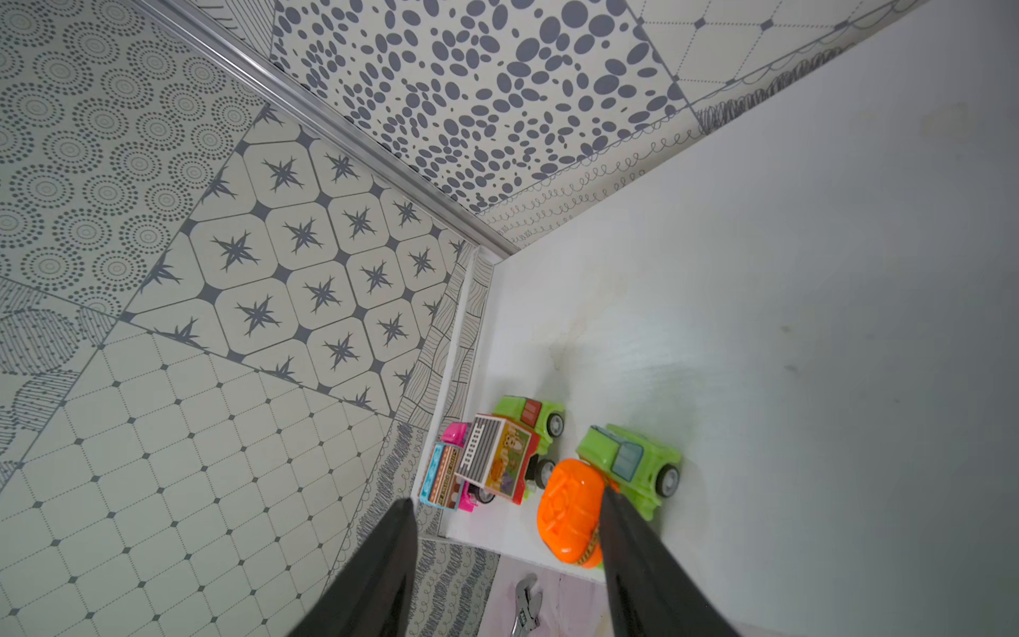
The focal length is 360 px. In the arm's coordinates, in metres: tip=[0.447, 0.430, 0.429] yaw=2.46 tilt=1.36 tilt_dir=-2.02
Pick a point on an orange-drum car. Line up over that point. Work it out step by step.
Orange-drum car: pixel (573, 512)
Where the gripper would land: (593, 544)
Error right in the image ≈ -0.004 m
Error up in the image ≈ 0.010 m
Image right, in the arm's axes = (cos(yaw), sin(yaw)) = (cos(2.46), sin(2.46)) = (-0.777, 0.630)
Image up, in the arm's axes = (-sin(yaw), cos(yaw)) = (-0.630, -0.777)
Move = error right × image right + error up × image up = -0.004 × (-0.777, 0.630) + 0.010 × (-0.630, -0.777) = (-0.003, -0.010) m
Target = tip + move = (0.447, 0.430) + (-0.003, -0.010) = (0.444, 0.420) m
Distance to move = √((-0.003)² + (-0.010)²) = 0.010 m
Lined up to begin with (within 0.02 m)? 0.010 < 0.02, so yes
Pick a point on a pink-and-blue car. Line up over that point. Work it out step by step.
Pink-and-blue car: pixel (443, 483)
Where the gripper would land: (593, 544)
Error right in the image ≈ -0.087 m
Error up in the image ≈ 0.042 m
Image right, in the arm's axes = (cos(yaw), sin(yaw)) = (cos(2.46), sin(2.46)) = (-0.777, 0.630)
Image up, in the arm's axes = (-sin(yaw), cos(yaw)) = (-0.630, -0.777)
Move = error right × image right + error up × image up = -0.087 × (-0.777, 0.630) + 0.042 × (-0.630, -0.777) = (0.041, -0.087) m
Target = tip + move = (0.447, 0.430) + (0.041, -0.087) = (0.488, 0.343) m
Distance to move = √(0.041² + (-0.087)²) = 0.096 m
Lined up to begin with (within 0.02 m)? 0.096 ≥ 0.02, so no
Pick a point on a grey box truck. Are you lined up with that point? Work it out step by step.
Grey box truck: pixel (495, 462)
Where the gripper would land: (593, 544)
Error right in the image ≈ -0.041 m
Error up in the image ≈ 0.036 m
Image right, in the arm's axes = (cos(yaw), sin(yaw)) = (cos(2.46), sin(2.46)) = (-0.777, 0.630)
Image up, in the arm's axes = (-sin(yaw), cos(yaw)) = (-0.630, -0.777)
Move = error right × image right + error up × image up = -0.041 × (-0.777, 0.630) + 0.036 × (-0.630, -0.777) = (0.009, -0.054) m
Target = tip + move = (0.447, 0.430) + (0.009, -0.054) = (0.456, 0.376) m
Distance to move = √(0.009² + (-0.054)²) = 0.055 m
Lined up (within 0.02 m)? 0.055 ≥ 0.02, so no
